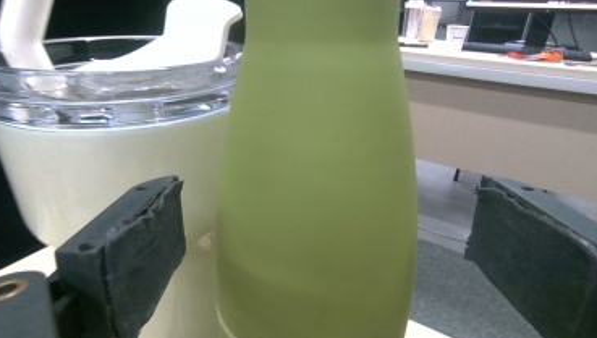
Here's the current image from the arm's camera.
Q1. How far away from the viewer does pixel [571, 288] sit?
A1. The camera is 2.8 in from pixel [571, 288].

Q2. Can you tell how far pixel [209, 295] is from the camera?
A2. It's 6.4 in away.

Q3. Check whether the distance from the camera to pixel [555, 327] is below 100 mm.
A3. yes

